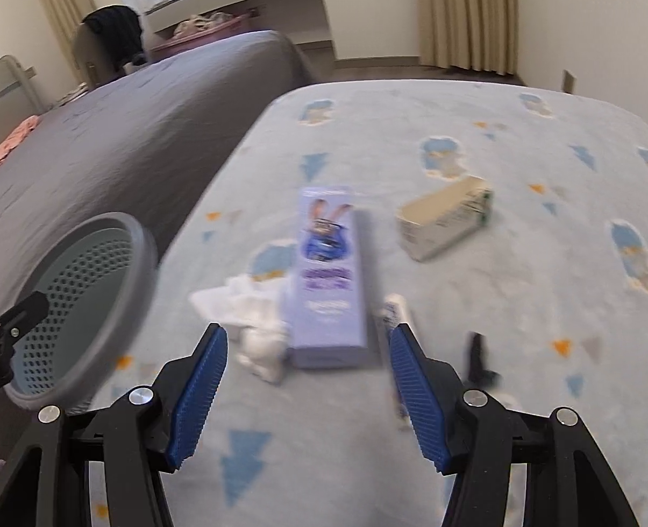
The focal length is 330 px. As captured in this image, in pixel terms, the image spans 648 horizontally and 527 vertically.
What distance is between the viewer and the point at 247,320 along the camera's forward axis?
0.720 feet

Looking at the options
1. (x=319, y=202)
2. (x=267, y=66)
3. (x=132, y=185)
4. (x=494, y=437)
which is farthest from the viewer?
(x=267, y=66)

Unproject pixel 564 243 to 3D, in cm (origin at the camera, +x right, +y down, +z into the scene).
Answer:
(21.4, -1.6, 23.7)

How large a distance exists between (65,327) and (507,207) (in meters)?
0.594

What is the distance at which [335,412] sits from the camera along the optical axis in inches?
7.68

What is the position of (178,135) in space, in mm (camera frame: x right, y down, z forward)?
(-299, -264, 599)

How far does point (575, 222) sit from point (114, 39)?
223.7 cm

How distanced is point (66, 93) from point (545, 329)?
3.182m

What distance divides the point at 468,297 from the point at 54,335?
0.526 meters

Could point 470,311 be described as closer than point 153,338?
Yes

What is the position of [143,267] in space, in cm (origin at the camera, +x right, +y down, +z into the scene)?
(-17.2, 0.5, 28.3)

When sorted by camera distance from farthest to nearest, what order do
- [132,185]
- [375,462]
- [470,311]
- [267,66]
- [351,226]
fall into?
[267,66] → [132,185] → [351,226] → [470,311] → [375,462]

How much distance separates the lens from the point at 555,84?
91.7cm

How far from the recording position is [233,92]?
2.419ft

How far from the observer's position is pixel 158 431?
6.5 cm

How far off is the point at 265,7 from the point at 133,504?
110.56 inches

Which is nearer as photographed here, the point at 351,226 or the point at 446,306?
the point at 446,306

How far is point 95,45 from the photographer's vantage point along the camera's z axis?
50.36 inches

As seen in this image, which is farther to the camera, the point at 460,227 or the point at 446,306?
the point at 460,227

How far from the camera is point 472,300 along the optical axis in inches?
8.92

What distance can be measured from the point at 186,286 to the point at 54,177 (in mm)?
527

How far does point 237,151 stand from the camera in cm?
42.3

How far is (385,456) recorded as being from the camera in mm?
171
